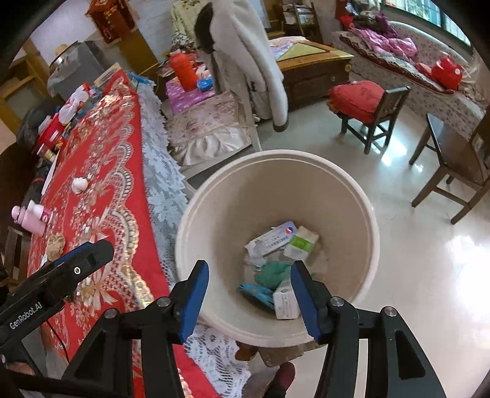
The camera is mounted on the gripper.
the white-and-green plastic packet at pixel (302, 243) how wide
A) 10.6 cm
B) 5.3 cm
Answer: B
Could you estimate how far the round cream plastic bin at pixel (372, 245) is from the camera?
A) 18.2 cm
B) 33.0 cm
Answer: A
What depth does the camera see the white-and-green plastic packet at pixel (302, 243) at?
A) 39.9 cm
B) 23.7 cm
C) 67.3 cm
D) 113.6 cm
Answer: A
